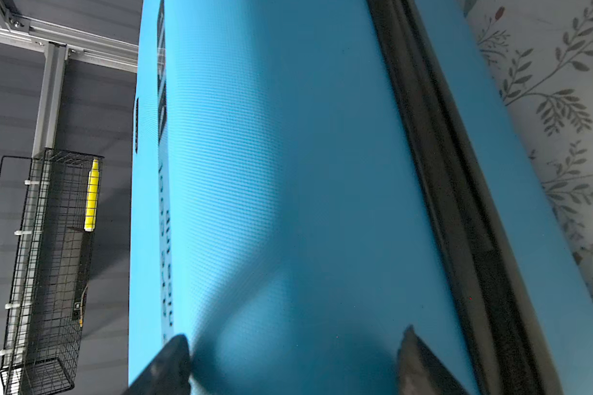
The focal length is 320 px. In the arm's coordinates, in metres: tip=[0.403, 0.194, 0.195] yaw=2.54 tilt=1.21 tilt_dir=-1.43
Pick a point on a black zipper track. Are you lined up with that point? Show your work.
Black zipper track: pixel (502, 371)
Spot straight below the gripper: (293, 353)
Error right in the image ≈ 0.018 m
Error up in the image ≈ -0.010 m
Image right, in the arm's axes = (cos(yaw), sin(yaw)) = (cos(2.54), sin(2.54)) = (-0.824, 0.566)
Image up, in the arm's axes = (-sin(yaw), cos(yaw)) = (-0.566, -0.824)
Move = error right · image right + error up · image up = 0.018 · (-0.824, 0.566) + (-0.010) · (-0.566, -0.824) = (-0.009, 0.018) m
Goal = tip + move = (0.403, 0.194) + (-0.009, 0.018) = (0.394, 0.212) m
Distance to move = √((-0.009)² + 0.018²) = 0.02012 m
Lined up (within 0.02 m)? 0.02012 ≥ 0.02, so no
